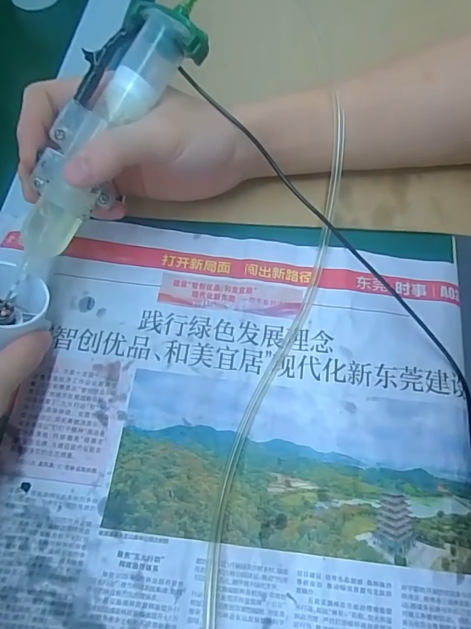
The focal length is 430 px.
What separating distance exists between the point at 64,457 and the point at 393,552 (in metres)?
0.196

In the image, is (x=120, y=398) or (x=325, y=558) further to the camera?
(x=120, y=398)

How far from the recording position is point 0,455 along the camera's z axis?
256mm

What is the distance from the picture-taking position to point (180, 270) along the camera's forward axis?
0.312 m

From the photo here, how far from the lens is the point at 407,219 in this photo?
327mm

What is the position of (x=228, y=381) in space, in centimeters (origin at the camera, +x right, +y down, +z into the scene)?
(-0.4, 4.3, 27.7)

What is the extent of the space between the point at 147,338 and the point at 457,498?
21.3 centimetres

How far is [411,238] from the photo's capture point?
0.323 metres

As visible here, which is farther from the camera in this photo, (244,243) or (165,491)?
(244,243)

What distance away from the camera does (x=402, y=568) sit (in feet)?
0.753

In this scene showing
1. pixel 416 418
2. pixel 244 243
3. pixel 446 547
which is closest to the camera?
pixel 446 547

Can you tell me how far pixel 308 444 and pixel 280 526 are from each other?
0.049m

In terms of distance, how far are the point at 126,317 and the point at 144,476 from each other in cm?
10.4

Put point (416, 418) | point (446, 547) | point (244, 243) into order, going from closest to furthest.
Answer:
point (446, 547) < point (416, 418) < point (244, 243)

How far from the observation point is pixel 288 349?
11.28 inches

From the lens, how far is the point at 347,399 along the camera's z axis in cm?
27.0

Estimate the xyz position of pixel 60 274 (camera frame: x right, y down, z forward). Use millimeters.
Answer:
(-122, -28, 308)

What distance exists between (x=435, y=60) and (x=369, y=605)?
34.9cm

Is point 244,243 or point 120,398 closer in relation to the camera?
point 120,398

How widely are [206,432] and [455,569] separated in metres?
0.158

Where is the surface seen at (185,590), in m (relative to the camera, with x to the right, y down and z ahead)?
(-0.027, 0.148, 0.229)

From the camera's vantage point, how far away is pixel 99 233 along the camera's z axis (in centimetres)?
31.8

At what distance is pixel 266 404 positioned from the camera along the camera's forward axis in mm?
270
